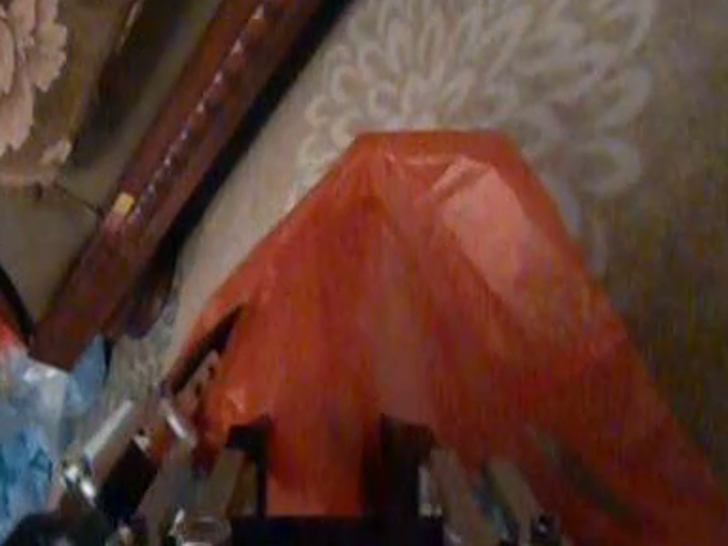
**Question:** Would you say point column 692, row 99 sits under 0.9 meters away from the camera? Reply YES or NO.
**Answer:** YES

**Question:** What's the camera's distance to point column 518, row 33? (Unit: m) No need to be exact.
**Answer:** 0.58 meters

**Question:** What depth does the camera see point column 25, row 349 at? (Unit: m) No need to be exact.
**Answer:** 0.98 meters

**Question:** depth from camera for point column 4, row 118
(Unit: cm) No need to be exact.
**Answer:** 60 centimeters

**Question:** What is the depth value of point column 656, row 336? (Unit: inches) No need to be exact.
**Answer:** 17 inches

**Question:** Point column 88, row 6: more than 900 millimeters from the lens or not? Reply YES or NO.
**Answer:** NO

